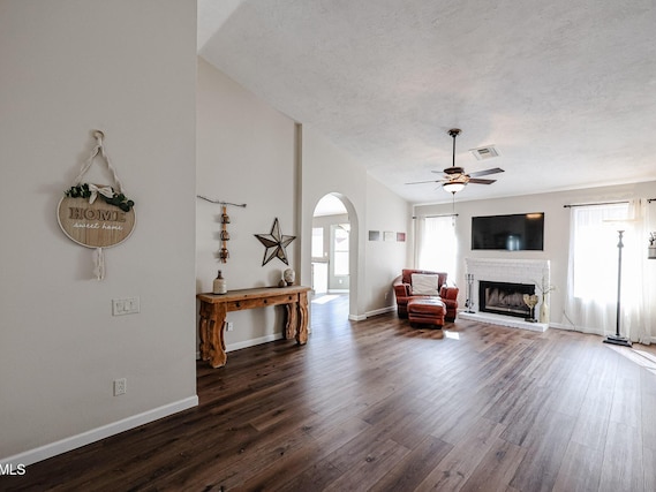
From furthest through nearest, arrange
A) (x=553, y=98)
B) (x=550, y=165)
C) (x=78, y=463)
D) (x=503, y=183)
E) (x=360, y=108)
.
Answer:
(x=503, y=183)
(x=550, y=165)
(x=360, y=108)
(x=553, y=98)
(x=78, y=463)

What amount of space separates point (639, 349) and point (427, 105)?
4.58m

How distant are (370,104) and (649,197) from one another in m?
4.61

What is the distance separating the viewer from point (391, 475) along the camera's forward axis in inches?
75.4

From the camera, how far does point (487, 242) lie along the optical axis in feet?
21.4

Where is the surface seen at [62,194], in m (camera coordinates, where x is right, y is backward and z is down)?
(-1.75, -1.93, -0.34)

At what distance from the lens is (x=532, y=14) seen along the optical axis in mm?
2452

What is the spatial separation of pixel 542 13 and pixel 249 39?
2.66 meters

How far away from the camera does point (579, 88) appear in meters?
3.15

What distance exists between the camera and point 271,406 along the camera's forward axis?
2.68 m

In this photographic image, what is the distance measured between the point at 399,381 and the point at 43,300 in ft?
10.2

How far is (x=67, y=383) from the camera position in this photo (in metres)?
1.96

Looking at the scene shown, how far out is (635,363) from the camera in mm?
4054

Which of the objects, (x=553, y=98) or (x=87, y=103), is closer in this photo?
(x=87, y=103)

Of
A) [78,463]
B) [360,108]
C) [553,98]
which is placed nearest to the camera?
[78,463]

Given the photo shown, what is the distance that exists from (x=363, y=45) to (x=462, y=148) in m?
2.33

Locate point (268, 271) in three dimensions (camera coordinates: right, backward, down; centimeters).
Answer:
(-91, -455, 38)

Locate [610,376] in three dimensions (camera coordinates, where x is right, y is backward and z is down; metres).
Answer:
(3.14, -3.63, 1.46)

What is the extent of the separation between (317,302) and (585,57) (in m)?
6.31

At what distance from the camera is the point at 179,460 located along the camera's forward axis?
195cm

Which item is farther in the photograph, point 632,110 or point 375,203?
point 375,203

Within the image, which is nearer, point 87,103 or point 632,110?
point 87,103

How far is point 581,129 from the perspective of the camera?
152 inches
